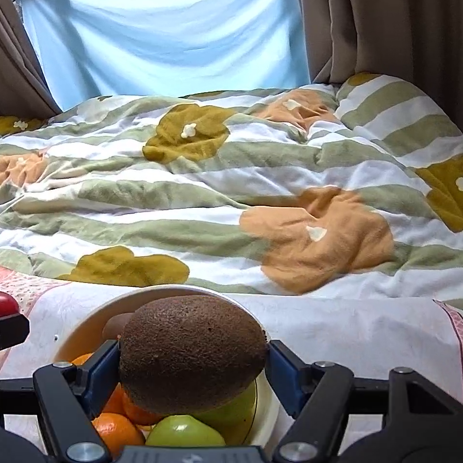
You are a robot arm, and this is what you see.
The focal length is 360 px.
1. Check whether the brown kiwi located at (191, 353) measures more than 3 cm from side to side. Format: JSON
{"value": true}
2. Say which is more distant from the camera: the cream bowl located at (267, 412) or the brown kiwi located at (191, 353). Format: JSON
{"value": "cream bowl"}
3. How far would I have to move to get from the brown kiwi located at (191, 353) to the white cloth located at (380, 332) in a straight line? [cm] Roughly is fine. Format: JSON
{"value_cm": 24}
